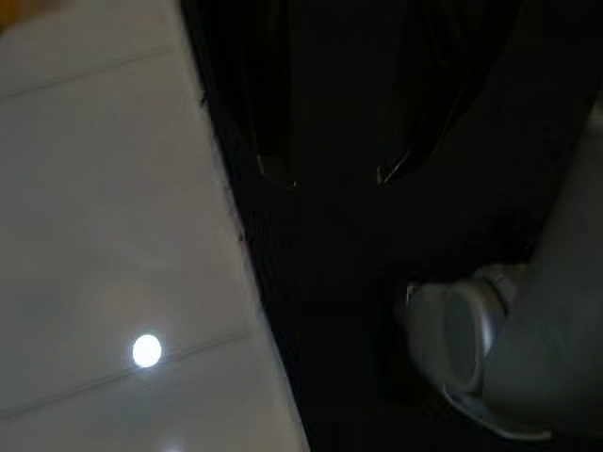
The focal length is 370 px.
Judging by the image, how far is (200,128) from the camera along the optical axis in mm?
677

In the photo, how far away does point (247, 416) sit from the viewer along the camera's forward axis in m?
0.551

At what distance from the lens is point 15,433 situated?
0.544 metres

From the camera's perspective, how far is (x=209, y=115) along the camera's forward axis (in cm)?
68.4

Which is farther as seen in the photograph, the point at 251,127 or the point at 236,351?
the point at 236,351

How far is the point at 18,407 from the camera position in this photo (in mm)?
556

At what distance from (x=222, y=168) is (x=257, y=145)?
59.3 cm

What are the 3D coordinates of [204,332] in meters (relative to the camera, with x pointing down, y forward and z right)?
(0.161, 0.593, -0.153)

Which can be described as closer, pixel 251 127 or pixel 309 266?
pixel 251 127

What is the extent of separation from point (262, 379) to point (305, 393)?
0.070 metres

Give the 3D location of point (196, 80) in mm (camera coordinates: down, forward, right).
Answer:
(-288, 708, -199)

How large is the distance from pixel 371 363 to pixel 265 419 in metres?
0.177

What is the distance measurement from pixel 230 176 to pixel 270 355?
1.002 ft

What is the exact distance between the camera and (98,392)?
56.3 centimetres

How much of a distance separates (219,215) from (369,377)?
1.148 feet

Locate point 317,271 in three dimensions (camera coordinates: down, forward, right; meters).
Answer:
(0.063, 0.593, 0.026)

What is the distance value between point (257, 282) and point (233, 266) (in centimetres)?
5.1

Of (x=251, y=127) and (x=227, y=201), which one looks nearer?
(x=251, y=127)

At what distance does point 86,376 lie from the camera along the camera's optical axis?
56.9cm

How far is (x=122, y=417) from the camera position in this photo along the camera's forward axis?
0.555 m

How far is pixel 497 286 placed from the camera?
0.842 feet
